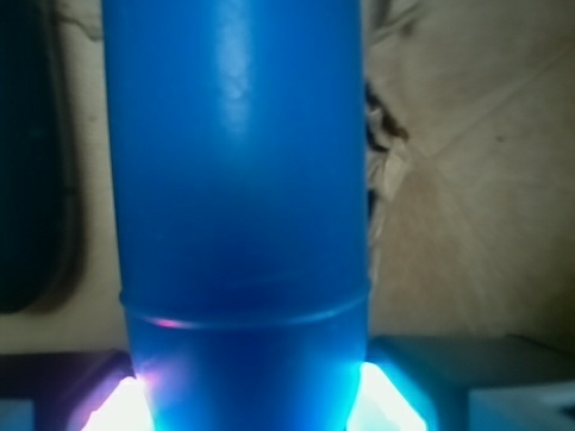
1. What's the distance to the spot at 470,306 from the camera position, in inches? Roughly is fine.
About 3 inches.
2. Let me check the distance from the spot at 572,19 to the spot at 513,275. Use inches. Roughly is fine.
About 2 inches.
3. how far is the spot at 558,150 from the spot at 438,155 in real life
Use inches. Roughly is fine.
About 1 inch.
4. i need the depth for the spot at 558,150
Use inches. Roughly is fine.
About 3 inches.
